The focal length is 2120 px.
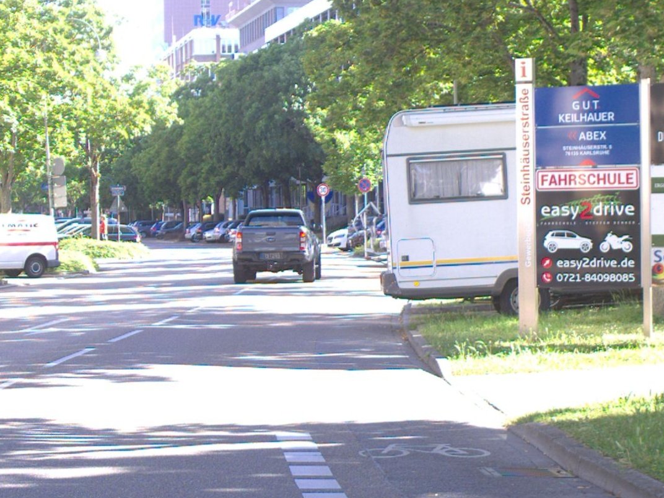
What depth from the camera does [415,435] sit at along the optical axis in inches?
611

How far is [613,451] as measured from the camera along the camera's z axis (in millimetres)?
13389

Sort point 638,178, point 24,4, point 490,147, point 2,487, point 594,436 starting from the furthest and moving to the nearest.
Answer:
point 24,4 → point 490,147 → point 638,178 → point 594,436 → point 2,487

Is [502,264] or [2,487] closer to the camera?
[2,487]

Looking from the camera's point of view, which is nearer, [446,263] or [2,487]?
[2,487]

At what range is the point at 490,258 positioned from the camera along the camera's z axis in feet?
94.4

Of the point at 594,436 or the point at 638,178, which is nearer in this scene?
the point at 594,436

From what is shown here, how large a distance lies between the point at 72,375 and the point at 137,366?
1300 millimetres

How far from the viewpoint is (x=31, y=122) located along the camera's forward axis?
6829cm

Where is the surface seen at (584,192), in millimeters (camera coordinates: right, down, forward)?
(2824, -621, 23940)

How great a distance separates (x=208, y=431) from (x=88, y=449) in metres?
1.68

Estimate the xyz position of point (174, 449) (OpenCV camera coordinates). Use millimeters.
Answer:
(-1081, 1366, 14535)

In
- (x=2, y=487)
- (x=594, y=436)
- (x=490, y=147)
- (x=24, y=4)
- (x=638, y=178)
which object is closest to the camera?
(x=2, y=487)

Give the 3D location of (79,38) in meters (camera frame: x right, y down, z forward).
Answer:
(-8.10, -6.70, 67.85)

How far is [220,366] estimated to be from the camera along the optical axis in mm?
22376

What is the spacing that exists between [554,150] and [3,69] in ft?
103

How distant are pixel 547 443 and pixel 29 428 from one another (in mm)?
3900

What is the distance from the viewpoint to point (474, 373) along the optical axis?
2100cm

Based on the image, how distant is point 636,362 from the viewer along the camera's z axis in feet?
71.1

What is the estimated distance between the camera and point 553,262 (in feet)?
79.2

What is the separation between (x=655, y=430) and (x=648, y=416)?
110cm

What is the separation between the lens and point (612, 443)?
13567 mm

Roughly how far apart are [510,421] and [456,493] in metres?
4.43
